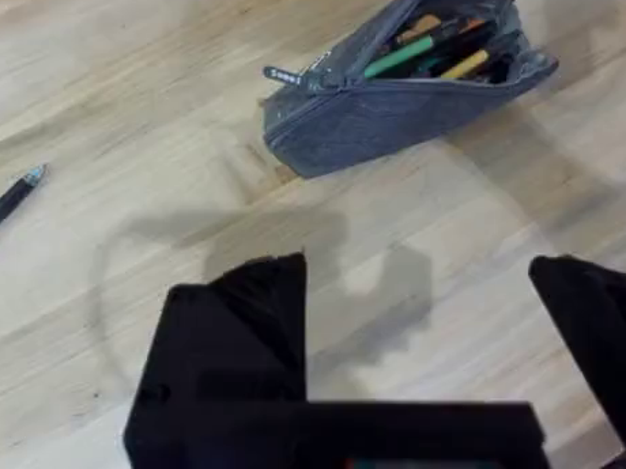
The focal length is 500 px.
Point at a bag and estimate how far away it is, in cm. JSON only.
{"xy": [399, 80], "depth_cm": 34.3}
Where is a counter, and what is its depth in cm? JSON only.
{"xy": [79, 90], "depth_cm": 40.1}
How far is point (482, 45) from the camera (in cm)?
41.5
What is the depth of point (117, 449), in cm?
38.9
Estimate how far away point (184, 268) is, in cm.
40.4
